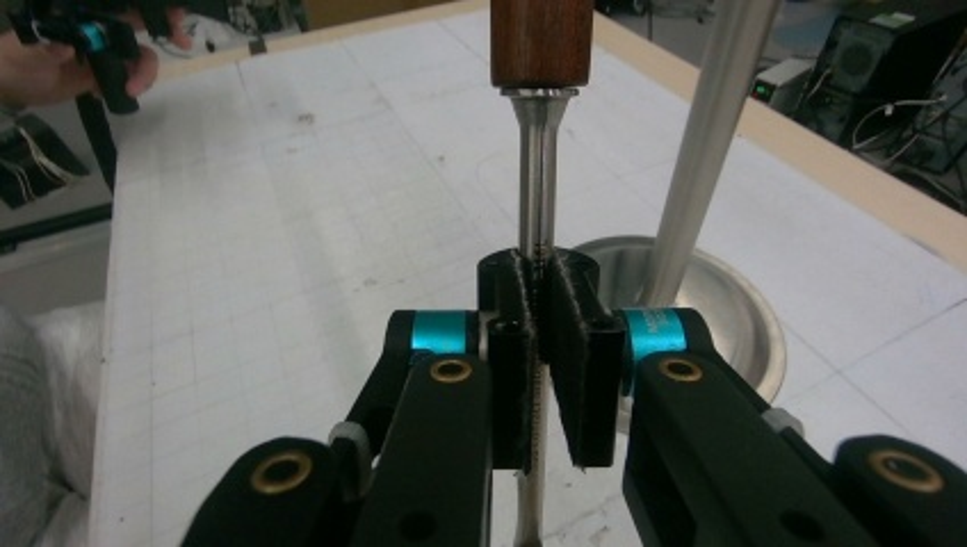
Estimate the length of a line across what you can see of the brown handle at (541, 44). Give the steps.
Physical span ~ 1.8 cm
Edge pixels: (491, 44), (589, 44)
Span in the image = 589 - 491 = 98 px
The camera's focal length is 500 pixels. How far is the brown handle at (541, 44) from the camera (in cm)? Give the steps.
Distance from the camera = focal length * physical span / span in the image = 500 * 1.8 / 98 = 9.2 cm
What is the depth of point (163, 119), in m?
0.496
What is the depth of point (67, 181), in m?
1.445
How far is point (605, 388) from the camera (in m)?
0.078
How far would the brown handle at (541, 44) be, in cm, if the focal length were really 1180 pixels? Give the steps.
Distance from the camera = focal length * physical span / span in the image = 1180 * 1.8 / 98 = 21.7 cm
